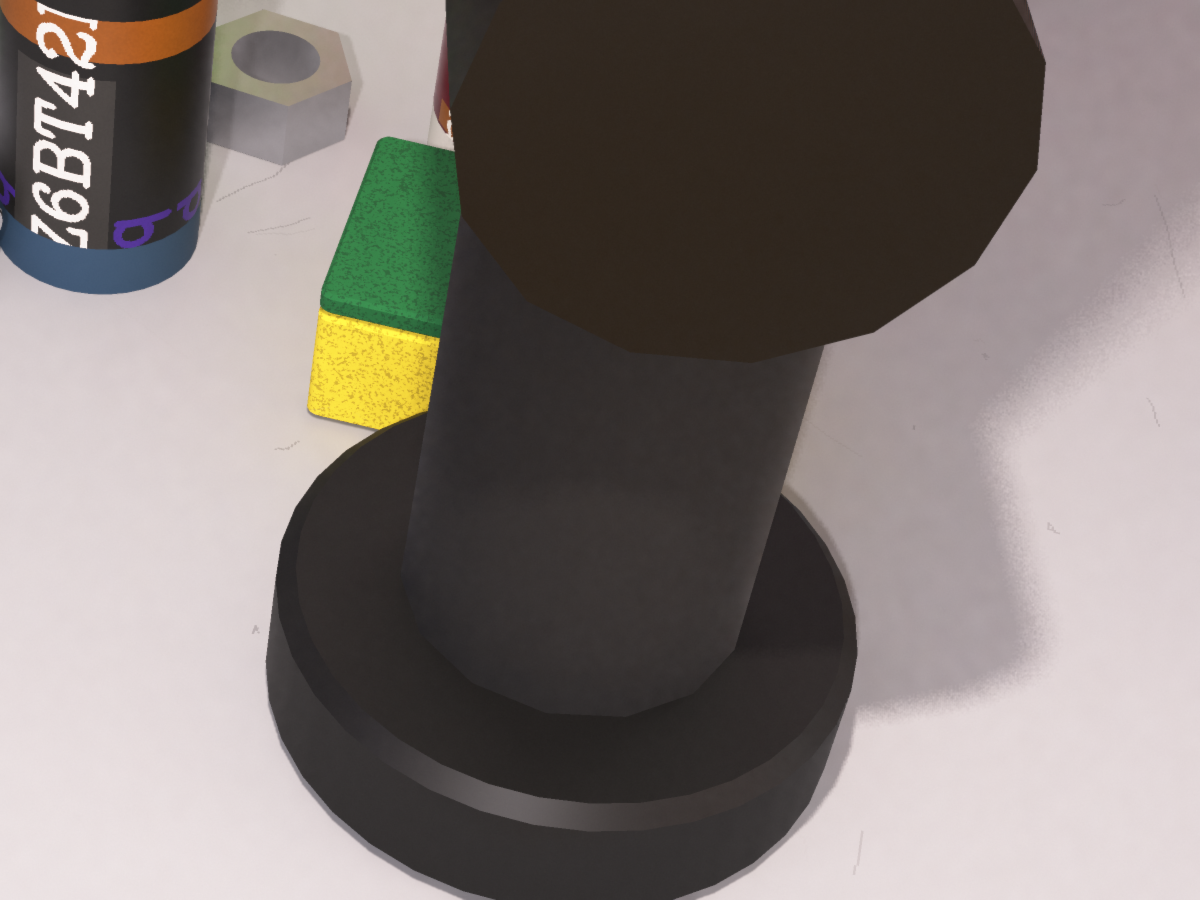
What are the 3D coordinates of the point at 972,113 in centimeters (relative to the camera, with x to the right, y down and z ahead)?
(6.1, -5.5, 44.4)

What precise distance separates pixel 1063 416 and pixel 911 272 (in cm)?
26.1

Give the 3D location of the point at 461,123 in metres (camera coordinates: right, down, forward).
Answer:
(-0.022, -0.053, 0.439)

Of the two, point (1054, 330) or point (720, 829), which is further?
point (1054, 330)

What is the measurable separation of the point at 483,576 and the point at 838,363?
196 millimetres

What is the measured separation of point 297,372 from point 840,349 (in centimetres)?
14.7

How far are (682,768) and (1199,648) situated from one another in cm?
16.6

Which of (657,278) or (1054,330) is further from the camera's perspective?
(1054,330)

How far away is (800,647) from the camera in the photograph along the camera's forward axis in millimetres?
593

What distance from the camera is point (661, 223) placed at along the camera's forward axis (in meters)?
0.456

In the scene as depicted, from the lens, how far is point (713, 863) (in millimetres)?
574

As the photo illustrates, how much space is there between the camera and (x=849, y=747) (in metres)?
0.621

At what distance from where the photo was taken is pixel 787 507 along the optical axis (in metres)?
0.624

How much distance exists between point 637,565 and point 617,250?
0.317ft

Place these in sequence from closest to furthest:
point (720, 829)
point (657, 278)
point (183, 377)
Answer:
point (657, 278) < point (720, 829) < point (183, 377)

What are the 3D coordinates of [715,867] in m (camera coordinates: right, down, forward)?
(0.025, 0.089, 0.576)

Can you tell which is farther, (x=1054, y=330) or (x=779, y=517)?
(x=1054, y=330)

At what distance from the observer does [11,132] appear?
66.7 cm

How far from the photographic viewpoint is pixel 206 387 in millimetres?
672

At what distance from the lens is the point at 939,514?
0.683 m

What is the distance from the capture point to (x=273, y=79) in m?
0.762

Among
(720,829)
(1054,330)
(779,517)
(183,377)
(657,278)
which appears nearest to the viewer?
(657,278)

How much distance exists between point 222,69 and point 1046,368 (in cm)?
23.7
